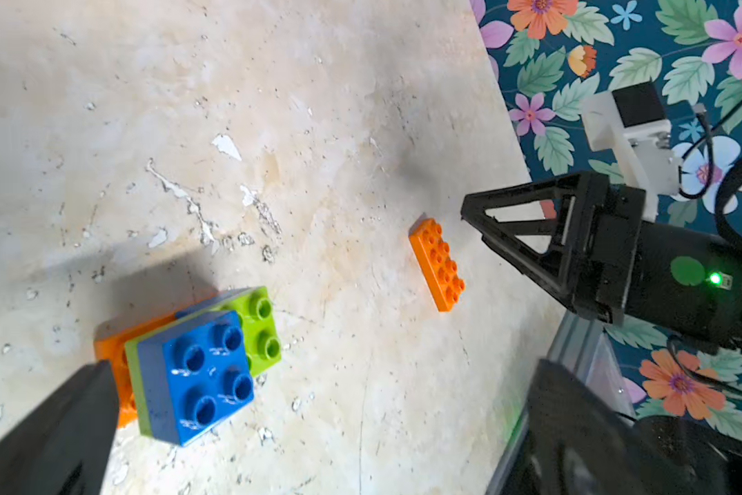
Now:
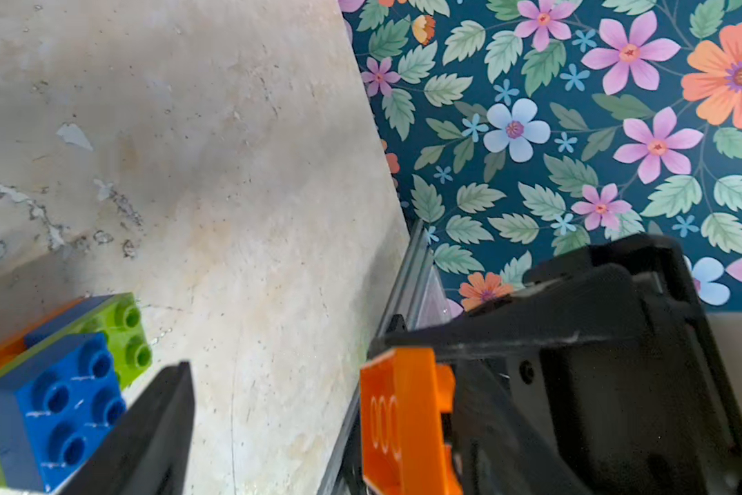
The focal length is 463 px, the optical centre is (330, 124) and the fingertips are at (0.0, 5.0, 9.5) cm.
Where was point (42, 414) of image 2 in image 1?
[181, 372]
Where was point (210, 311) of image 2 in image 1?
[341, 330]
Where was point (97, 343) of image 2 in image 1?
[229, 321]
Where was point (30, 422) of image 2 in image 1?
[172, 378]
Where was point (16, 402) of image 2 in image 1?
[162, 355]
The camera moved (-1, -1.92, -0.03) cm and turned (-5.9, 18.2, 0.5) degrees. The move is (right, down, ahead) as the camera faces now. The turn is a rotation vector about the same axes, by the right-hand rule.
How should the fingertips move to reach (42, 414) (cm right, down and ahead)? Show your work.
In image 1: (181, 372)
Lens distortion: small
Without the rotation = (181, 372) rotated by (5.9, -18.2, -0.5) degrees = (10, 351)
Disparity in y = 351 - 414 = -63 px
Pixels from centre = 351 - 124 = 227 px
Depth = (focal length * move down - pixels from centre * move ahead) / disparity = (463 * (-1.92) - 227 * (-0.03)) / (-63) = (-888.96 - (-6.81)) / (-63) = -882.15 / (-63) = 14.0 cm
Right of the camera ≈ -8.7 cm
Down from the camera ≈ 8.2 cm
From the fingertips = (right, down, depth) - fingertips = (-8.7, 8.2, 14.0) - (0.0, 5.0, 9.5) = (-8.7, 3.2, 4.5) cm
Between the fingers? no
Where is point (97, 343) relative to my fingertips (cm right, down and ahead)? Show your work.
In image 1: (229, 321)
Lens distortion: small
Without the rotation = (229, 321) rotated by (5.9, -18.2, -0.5) degrees = (67, 289)
Disparity in y = 289 - 343 = -54 px
Pixels from centre = 289 - 124 = 165 px
Depth = (focal length * move down - pixels from centre * move ahead) / disparity = (463 * (-1.92) - 165 * (-0.03)) / (-54) = (-888.96 - (-4.95)) / (-54) = -884.01 / (-54) = 16.4 cm
Right of the camera ≈ -8.2 cm
Down from the camera ≈ 7.2 cm
From the fingertips = (right, down, depth) - fingertips = (-8.2, 7.2, 16.4) - (0.0, 5.0, 9.5) = (-8.2, 2.2, 6.9) cm
Between the fingers? no
